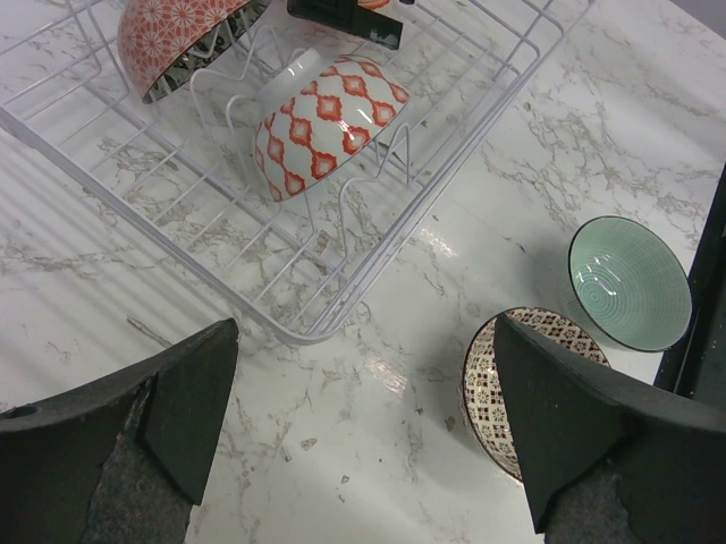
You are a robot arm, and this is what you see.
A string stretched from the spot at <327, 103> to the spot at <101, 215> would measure 194mm.
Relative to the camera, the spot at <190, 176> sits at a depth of 349mm.
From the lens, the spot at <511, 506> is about 315mm away.
